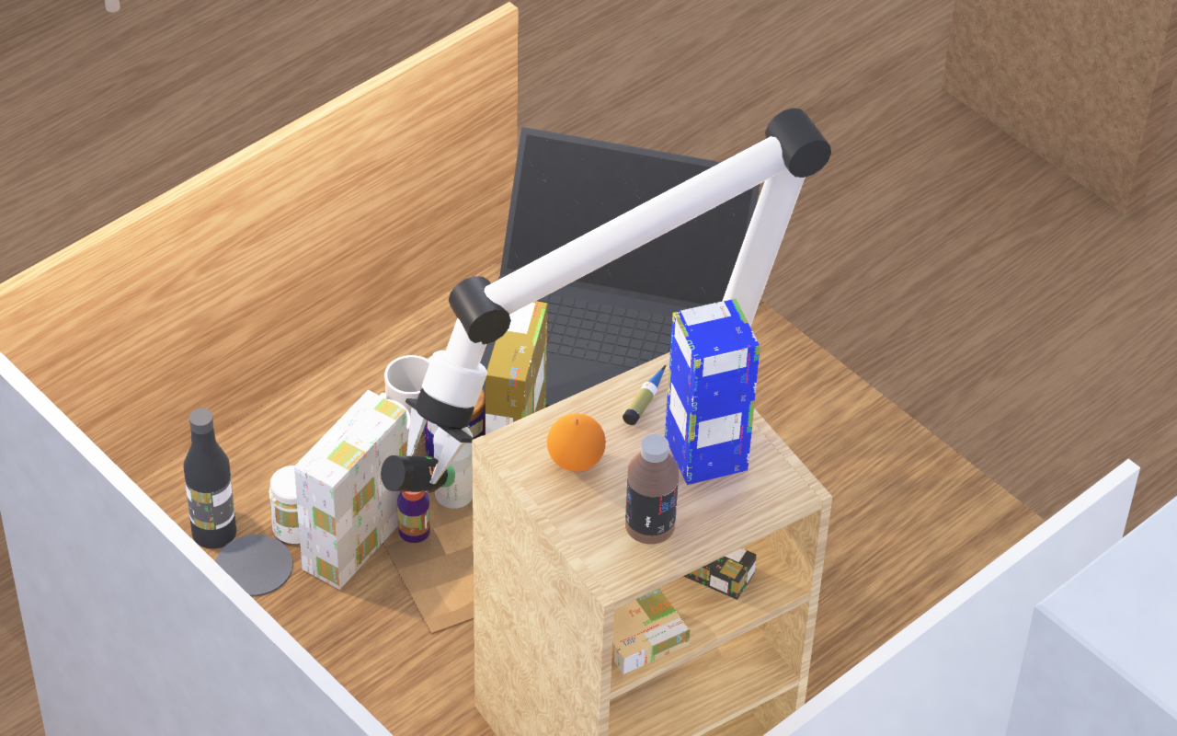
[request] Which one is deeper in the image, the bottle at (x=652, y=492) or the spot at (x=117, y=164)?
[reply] As for the spot at (x=117, y=164) and the bottle at (x=652, y=492), the farther away is the spot at (x=117, y=164).
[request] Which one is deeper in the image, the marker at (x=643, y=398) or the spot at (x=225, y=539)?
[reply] As for the spot at (x=225, y=539) and the marker at (x=643, y=398), the farther away is the spot at (x=225, y=539).
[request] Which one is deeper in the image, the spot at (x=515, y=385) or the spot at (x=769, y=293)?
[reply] As for the spot at (x=769, y=293) and the spot at (x=515, y=385), the farther away is the spot at (x=769, y=293).
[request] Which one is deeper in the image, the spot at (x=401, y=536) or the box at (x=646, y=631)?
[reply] As for the box at (x=646, y=631) and the spot at (x=401, y=536), the farther away is the spot at (x=401, y=536).
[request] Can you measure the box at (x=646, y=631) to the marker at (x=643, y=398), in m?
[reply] The estimated distance from the marker at (x=643, y=398) to the box at (x=646, y=631) is 0.27 metres.
